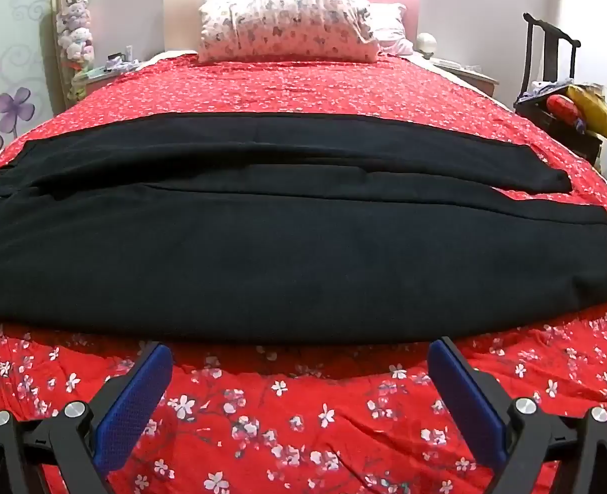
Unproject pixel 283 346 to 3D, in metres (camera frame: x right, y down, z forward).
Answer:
(-0.010, 0.049, 0.147)

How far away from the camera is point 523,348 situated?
140 mm

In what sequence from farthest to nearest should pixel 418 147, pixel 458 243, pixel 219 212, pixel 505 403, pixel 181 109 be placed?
pixel 181 109 > pixel 418 147 > pixel 219 212 > pixel 458 243 > pixel 505 403

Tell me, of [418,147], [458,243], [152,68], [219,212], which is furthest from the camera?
[152,68]

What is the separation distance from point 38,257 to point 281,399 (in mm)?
200

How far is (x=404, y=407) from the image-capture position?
12.1cm

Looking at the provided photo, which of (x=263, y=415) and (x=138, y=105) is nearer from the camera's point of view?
(x=263, y=415)

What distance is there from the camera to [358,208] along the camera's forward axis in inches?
9.22

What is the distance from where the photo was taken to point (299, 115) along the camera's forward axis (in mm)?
422

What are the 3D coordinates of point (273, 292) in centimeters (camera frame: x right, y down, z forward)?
(-1.6, 2.4, 16.1)

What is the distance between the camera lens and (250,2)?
903 mm

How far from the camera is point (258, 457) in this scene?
0.334 feet

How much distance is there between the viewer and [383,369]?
0.456 ft

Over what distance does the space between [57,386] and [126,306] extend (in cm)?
6.2

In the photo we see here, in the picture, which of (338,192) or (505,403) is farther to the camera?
(338,192)

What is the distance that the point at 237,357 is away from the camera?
0.459 ft

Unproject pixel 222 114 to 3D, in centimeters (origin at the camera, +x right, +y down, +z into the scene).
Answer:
(-12.1, -20.0, 42.6)

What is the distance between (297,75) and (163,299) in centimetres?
80.3

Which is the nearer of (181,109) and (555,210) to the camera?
(555,210)

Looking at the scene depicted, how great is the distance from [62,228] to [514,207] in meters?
0.416

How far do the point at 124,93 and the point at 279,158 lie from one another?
756 mm

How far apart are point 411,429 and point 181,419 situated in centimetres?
10.0

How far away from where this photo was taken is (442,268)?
177 mm
